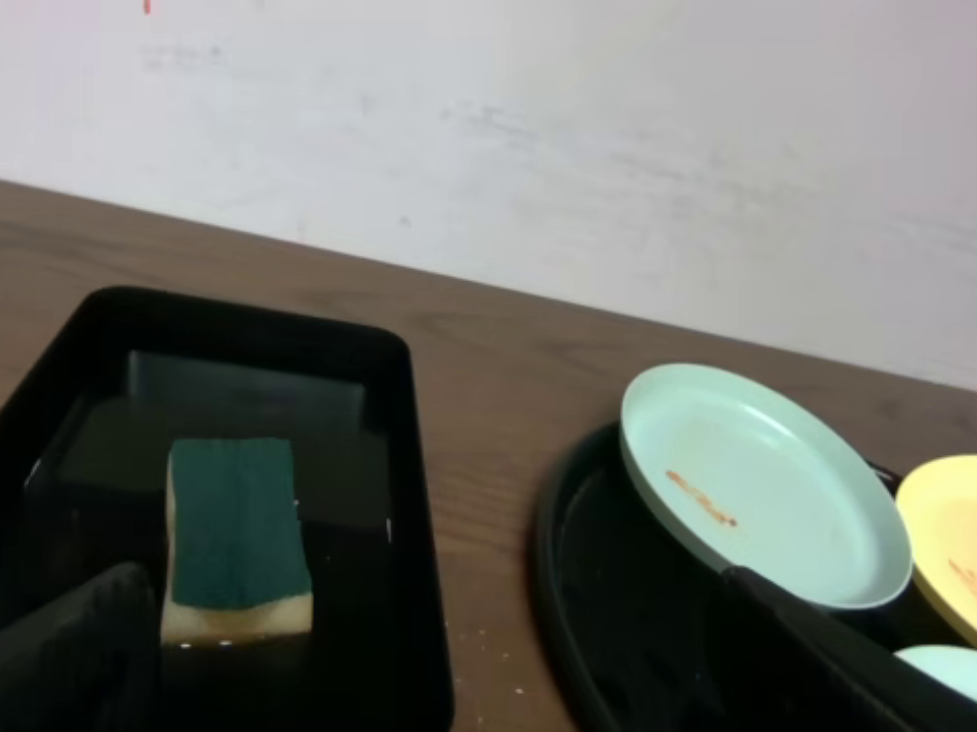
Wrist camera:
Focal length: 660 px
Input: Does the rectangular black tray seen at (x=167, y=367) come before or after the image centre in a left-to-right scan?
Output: before
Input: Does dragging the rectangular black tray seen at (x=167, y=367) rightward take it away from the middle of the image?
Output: no
